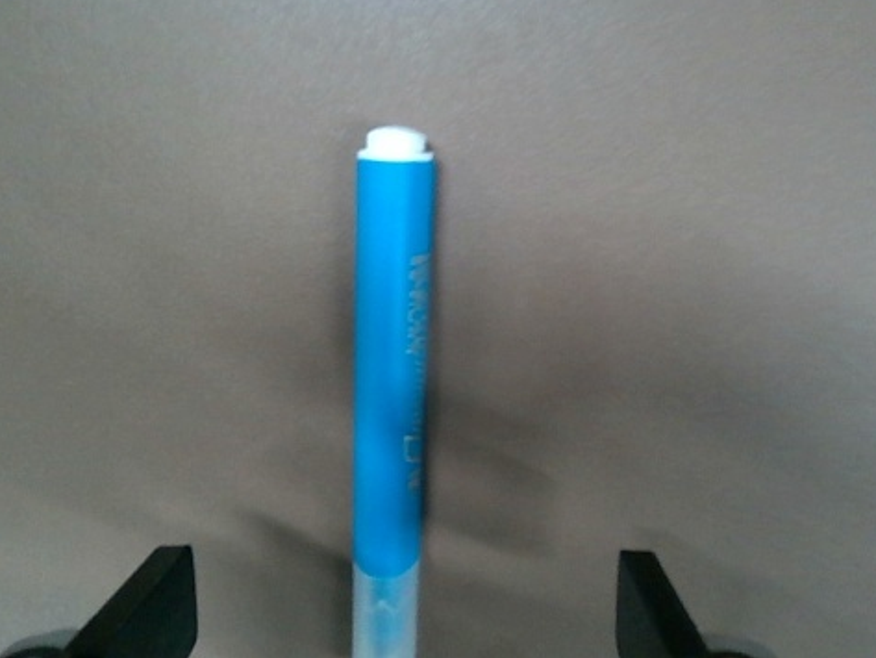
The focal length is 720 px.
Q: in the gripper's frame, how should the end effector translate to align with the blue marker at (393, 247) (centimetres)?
0.3 cm to the left and 7.3 cm up should do it.
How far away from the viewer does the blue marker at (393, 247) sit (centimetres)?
14.4 cm.
